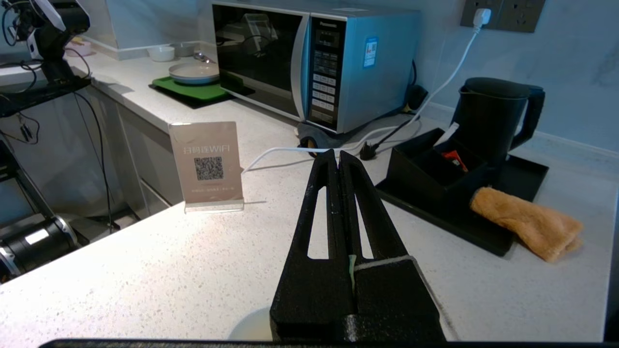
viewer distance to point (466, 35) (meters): 0.790
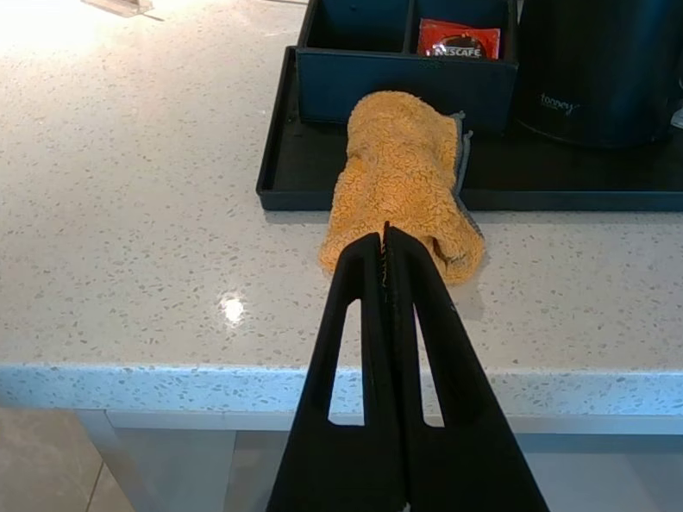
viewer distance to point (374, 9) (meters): 0.467
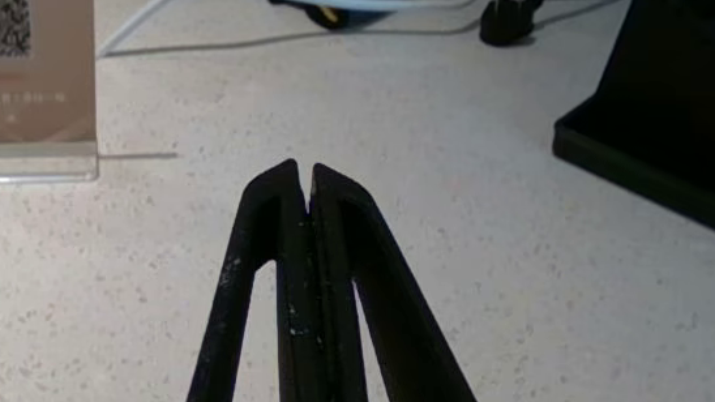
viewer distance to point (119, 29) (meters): 0.530
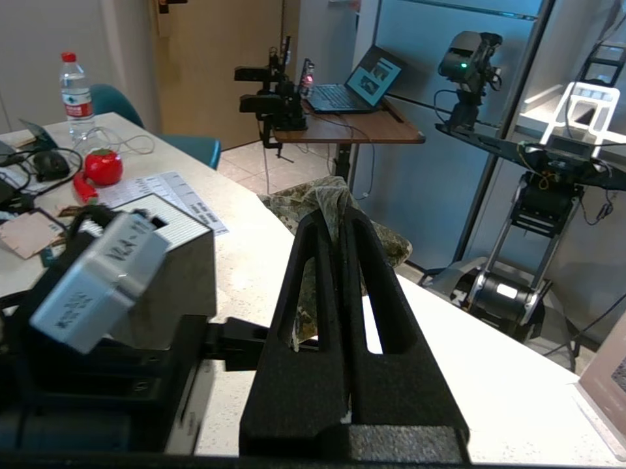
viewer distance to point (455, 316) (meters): 0.659
